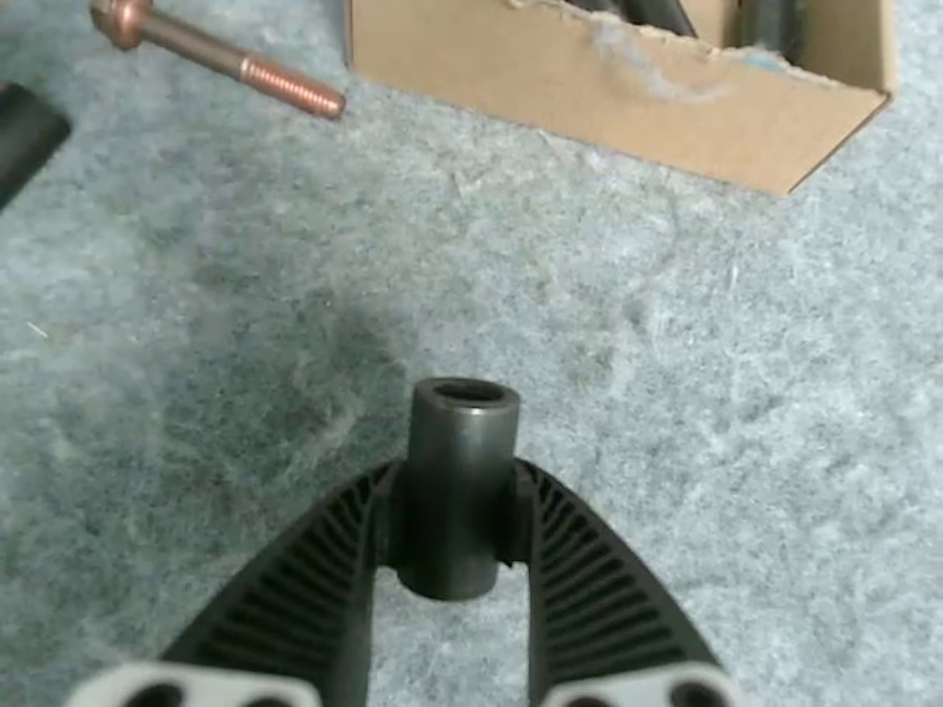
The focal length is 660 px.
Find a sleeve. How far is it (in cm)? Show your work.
Pixel: (463, 423)
Opposite edges: (452, 377), (452, 600)
Apparent size = 600 - 377 = 223 px
Actual size ~ 3.9 cm
Distance = focal length * actual size / apparent size = 660 * 3.9 / 223 = 11.5 cm
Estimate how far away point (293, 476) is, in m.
0.164
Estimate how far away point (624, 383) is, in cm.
18.9
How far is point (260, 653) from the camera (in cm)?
7.9
